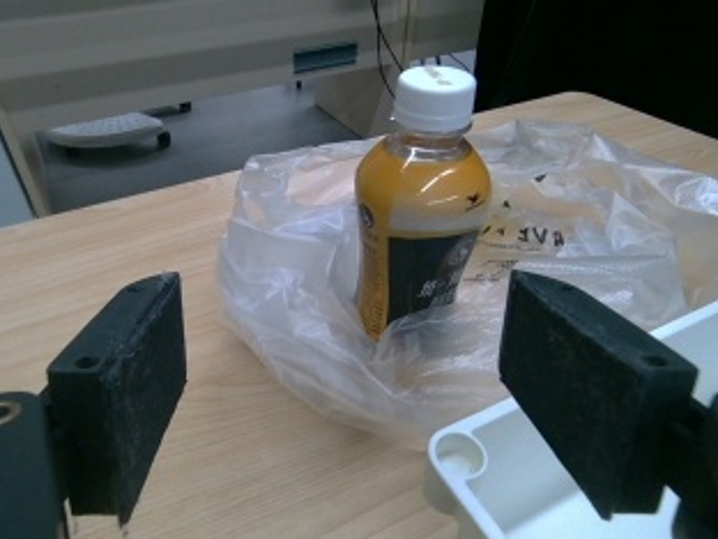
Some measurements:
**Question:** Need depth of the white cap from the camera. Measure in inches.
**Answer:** 7.2 inches.

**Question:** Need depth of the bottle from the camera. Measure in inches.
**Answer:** 7.8 inches.

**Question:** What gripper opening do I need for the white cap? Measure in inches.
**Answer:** 1.1 inches.

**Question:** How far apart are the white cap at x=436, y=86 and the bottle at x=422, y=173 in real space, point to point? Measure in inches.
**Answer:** 1.3 inches.

